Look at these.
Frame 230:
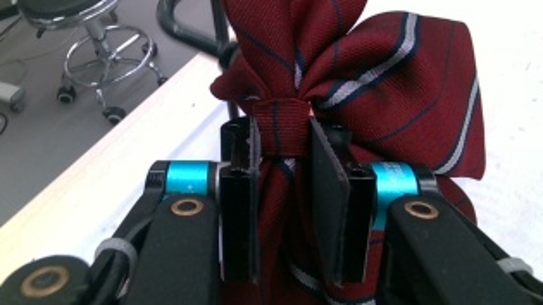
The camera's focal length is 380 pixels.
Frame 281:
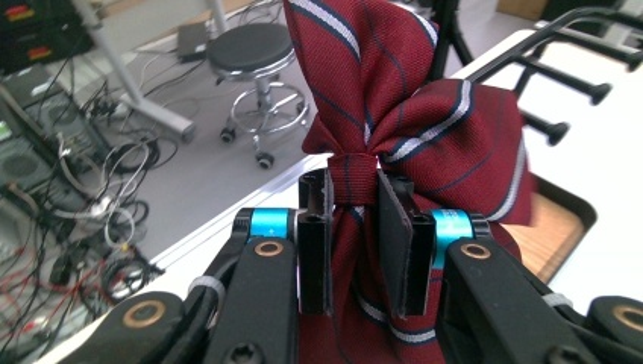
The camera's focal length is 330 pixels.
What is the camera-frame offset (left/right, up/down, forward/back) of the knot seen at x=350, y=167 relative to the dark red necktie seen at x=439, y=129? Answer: 26 mm left, 11 mm down, 3 mm back.
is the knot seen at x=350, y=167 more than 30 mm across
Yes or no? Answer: No.
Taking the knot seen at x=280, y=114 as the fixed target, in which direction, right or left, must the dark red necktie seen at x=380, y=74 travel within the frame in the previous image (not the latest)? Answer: Left.
